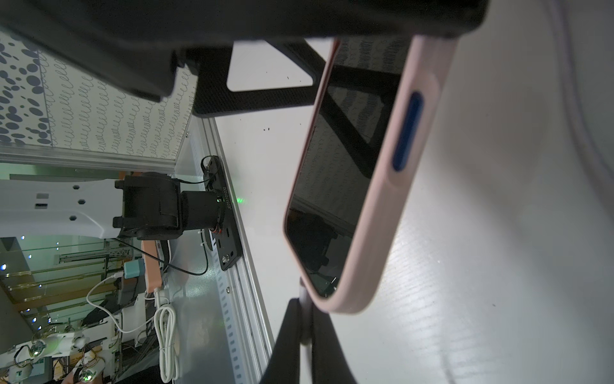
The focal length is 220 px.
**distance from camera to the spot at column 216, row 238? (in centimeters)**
Maybe 39.5 centimeters.

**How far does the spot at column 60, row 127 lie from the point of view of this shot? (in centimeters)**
About 48.0 centimeters from the camera.

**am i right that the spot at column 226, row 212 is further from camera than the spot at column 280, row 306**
yes

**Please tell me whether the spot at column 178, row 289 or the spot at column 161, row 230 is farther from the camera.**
The more distant is the spot at column 178, row 289.

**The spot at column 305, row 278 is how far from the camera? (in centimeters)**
7.8 centimeters, roughly.

